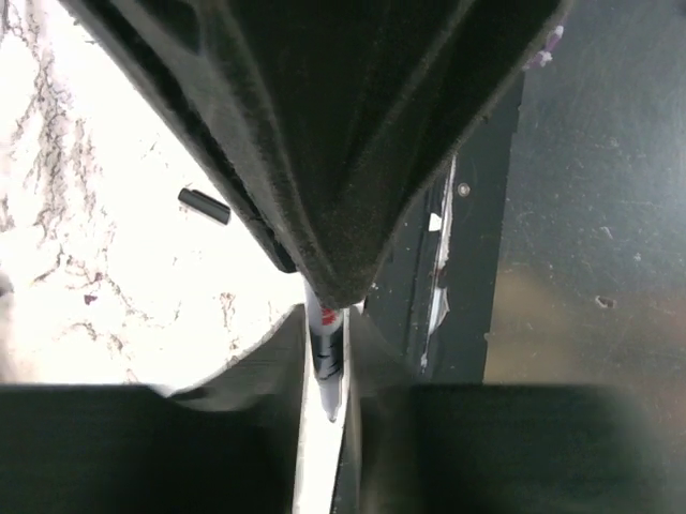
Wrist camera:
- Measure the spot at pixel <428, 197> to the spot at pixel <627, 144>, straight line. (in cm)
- It's about 25.2cm.
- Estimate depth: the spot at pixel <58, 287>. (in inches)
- It's 11.8in away.
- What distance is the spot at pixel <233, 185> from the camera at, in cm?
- 8.2cm from the camera.
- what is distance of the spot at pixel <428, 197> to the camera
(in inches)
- The spot at pixel <428, 197> sits about 15.1in away.
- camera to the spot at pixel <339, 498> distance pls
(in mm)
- It's about 345mm away.
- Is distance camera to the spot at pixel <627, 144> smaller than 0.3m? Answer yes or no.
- no
